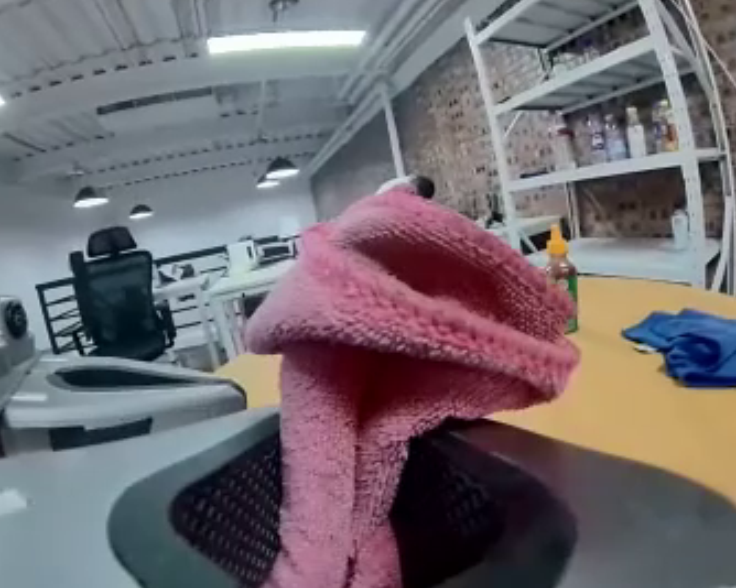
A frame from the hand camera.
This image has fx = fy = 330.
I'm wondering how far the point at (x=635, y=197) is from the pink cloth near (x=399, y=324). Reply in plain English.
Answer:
~2.18 m
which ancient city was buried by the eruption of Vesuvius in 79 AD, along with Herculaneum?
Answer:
Pompeii
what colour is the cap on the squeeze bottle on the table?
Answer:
The bottle's cap is orange.
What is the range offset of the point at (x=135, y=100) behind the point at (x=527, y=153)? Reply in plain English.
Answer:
0.58 m farther.
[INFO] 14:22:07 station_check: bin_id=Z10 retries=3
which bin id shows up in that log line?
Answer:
The bin id is Z10.
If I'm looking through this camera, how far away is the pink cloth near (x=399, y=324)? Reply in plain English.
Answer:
Estimated at 0.07 m.
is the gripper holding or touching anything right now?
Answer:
Yes, it looks to be holding a pink towel-like cloth.
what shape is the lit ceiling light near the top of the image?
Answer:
long thin rectangle
